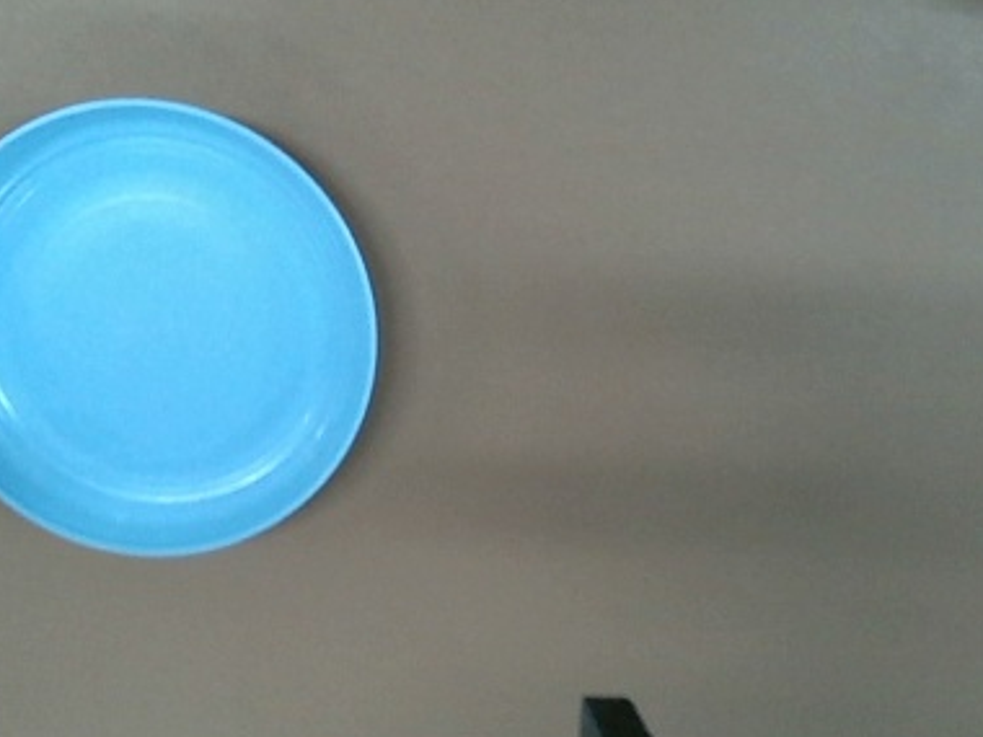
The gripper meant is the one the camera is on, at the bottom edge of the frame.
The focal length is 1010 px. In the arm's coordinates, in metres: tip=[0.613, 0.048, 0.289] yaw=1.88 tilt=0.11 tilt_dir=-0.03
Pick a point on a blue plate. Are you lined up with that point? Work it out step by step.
Blue plate: pixel (143, 314)
Where the gripper would land: (352, 356)
Gap right in the picture ≈ -0.092 m
Gap up in the picture ≈ 0.018 m
Picture right, in the arm's axes = (cos(yaw), sin(yaw)) = (cos(1.88), sin(1.88)) = (-0.304, 0.953)
Picture up, in the arm's axes = (-sin(yaw), cos(yaw)) = (-0.953, -0.304)
Move = gap right × picture right + gap up × picture up = -0.092 × (-0.304, 0.953) + 0.018 × (-0.953, -0.304) = (0.011, -0.093) m
Goal = tip + move = (0.613, 0.048) + (0.011, -0.093) = (0.624, -0.045) m
Length of the move = √(0.011² + (-0.093)²) = 0.094 m
Lined up (within 0.02 m)? 0.094 ≥ 0.02, so no
